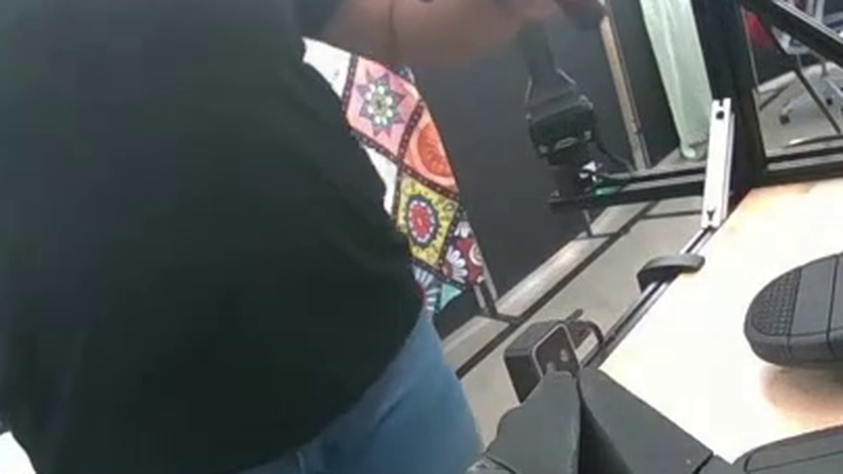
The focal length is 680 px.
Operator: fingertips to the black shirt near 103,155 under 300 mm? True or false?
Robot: False.
